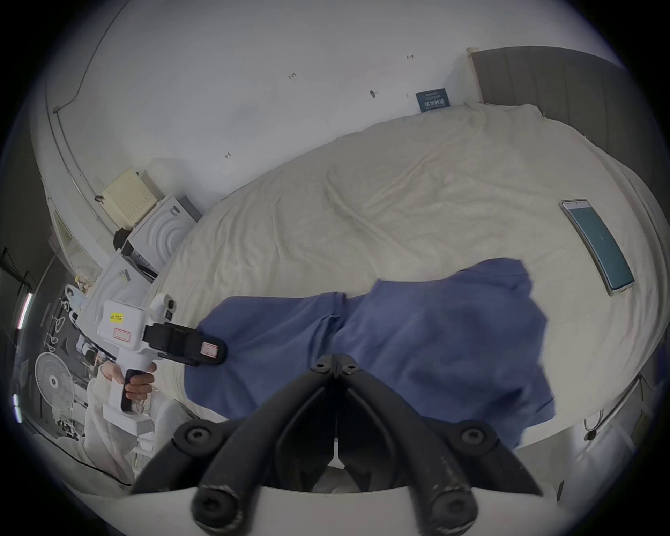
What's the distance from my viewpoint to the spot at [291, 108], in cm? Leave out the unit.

85.0

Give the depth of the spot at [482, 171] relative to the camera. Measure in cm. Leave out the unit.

26.2

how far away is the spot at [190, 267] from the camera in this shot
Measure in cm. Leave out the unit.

60.3

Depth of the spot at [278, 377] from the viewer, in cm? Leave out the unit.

17.8

